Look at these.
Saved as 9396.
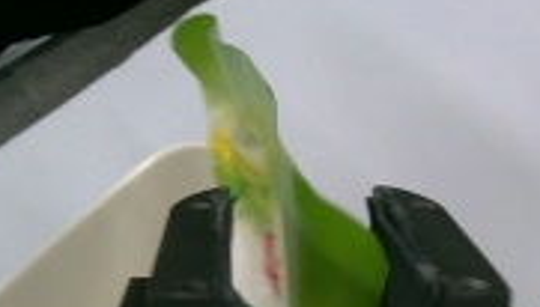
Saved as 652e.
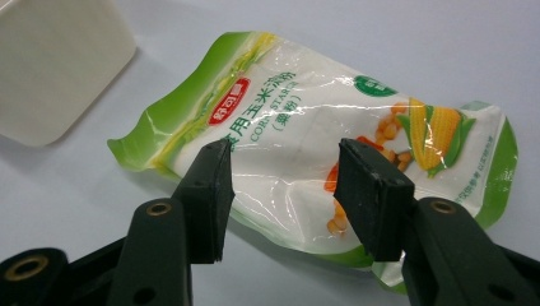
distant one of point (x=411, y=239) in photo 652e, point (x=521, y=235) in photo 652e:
Point (x=521, y=235) in photo 652e
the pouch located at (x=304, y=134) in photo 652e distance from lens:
14.8 cm
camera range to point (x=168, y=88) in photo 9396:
41.3 cm
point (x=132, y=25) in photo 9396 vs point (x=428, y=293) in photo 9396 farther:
Point (x=132, y=25) in photo 9396
